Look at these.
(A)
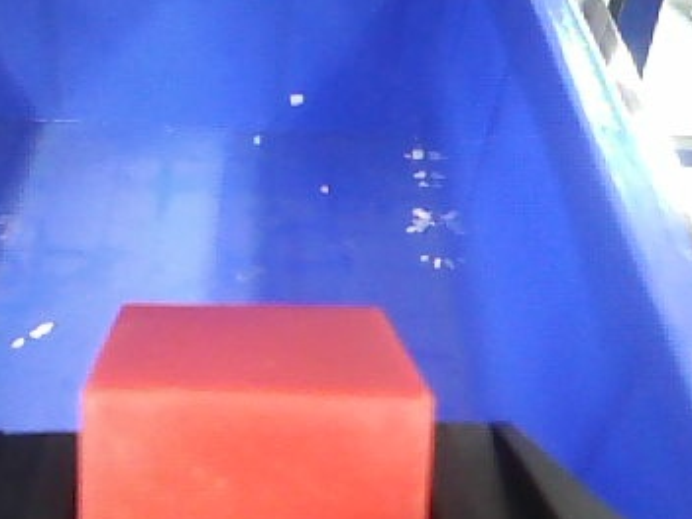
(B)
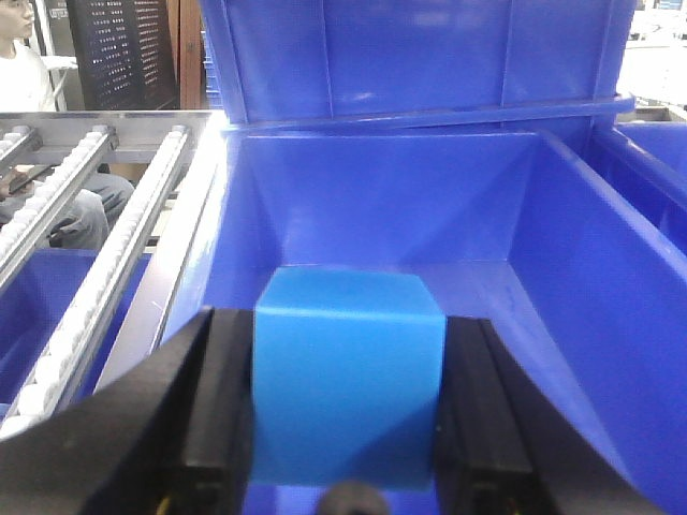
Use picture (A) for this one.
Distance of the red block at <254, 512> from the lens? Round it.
About 0.10m
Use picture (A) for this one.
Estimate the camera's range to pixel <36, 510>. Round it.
About 0.09m
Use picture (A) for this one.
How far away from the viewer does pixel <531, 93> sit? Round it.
About 0.40m
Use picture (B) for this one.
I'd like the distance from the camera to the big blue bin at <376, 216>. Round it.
About 0.60m
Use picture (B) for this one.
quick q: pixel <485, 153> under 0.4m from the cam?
No
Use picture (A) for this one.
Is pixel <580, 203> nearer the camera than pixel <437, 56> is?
Yes
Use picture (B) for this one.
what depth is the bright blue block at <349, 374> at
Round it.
About 0.10m
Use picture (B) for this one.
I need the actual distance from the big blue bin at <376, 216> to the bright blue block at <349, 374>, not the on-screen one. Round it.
About 0.51m
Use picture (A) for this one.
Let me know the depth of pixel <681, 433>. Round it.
About 0.26m
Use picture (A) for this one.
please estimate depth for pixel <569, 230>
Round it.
About 0.35m
